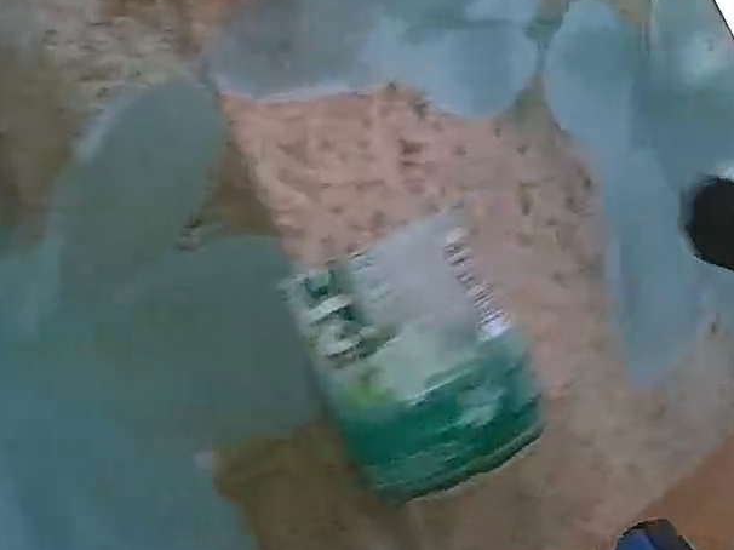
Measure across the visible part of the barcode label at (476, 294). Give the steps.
Physical size: about 3.3 cm
Endpoints: (446, 235), (498, 336)
Size in pixels = sqrt((498 - 446)^2 + (336 - 235)^2) = 114 px
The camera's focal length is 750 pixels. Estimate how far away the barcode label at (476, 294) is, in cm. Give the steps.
Distance = focal length * physical size / size in pixels = 750 * 3.3 / 114 = 21.7 cm
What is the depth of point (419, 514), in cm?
26.0
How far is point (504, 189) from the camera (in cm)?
29.6
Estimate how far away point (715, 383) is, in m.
0.32
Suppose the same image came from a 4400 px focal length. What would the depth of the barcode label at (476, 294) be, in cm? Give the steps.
Distance = focal length * physical size / size in pixels = 4400 * 3.3 / 114 = 127.4 cm
